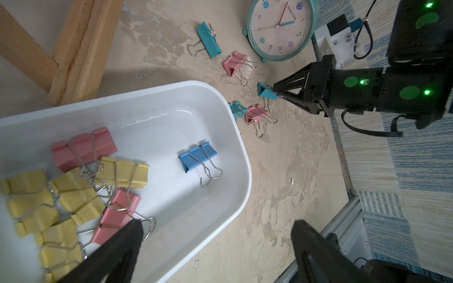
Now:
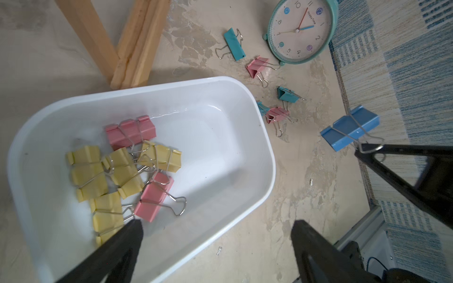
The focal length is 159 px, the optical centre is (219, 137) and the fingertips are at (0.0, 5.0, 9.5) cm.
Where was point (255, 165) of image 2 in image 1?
[232, 173]
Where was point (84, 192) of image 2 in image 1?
[27, 226]
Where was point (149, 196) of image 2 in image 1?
[110, 220]
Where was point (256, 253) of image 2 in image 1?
[236, 260]
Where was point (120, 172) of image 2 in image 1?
[72, 197]
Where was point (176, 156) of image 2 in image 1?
[142, 171]
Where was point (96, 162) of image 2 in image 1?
[37, 191]
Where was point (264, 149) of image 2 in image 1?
[239, 157]
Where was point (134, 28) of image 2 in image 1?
[77, 26]
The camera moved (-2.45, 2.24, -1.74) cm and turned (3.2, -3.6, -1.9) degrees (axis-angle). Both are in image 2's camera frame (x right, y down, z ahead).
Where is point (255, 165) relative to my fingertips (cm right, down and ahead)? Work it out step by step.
Match in image 1: (232, 173)
Lens distortion: small
With the camera's turn undone = (232, 173) rotated by (-3.2, 3.6, 1.9) degrees = (241, 183)
Disparity in y = 183 − 165 = 18 px
Pixels from centre = 183 − 137 = 46 px
Depth = (focal length × move down − pixels from centre × move ahead) ÷ disparity = (159 × 2.24 − 46 × (-1.74)) ÷ 18 = (356.16 − (-80.04)) ÷ 18 = 436.2 ÷ 18 = 24.2 cm
Right of the camera ≈ 5.6 cm
Down from the camera ≈ 4.0 cm
Offset = (right, down, depth) − fingertips = (5.6, 4.0, 24.2) − (0.0, 5.0, 9.5) = (5.6, -1.0, 14.7) cm
Between the fingers? no
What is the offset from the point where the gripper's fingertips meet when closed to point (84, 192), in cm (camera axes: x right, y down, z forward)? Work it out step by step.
Match in image 1: (27, 226)
Lens distortion: small
With the camera's turn undone = (27, 226) rotated by (-3.2, 3.6, 1.9) degrees = (42, 225)
Disparity in x = 42 − 84 = -42 px
Pixels from centre = 42 − 219 = -177 px
Depth = (focal length × move right − pixels from centre × move ahead) ÷ disparity = (159 × (-2.45) − (-177) × (-1.74)) ÷ (-42) = (-389.55 − 307.98) ÷ (-42) = -697.53 ÷ (-42) = 16.6 cm
Right of the camera ≈ -14.1 cm
Down from the camera ≈ 5.5 cm
Offset = (right, down, depth) − fingertips = (-14.1, 5.5, 16.6) − (0.0, 5.0, 9.5) = (-14.1, 0.5, 7.1) cm
Between the fingers? no
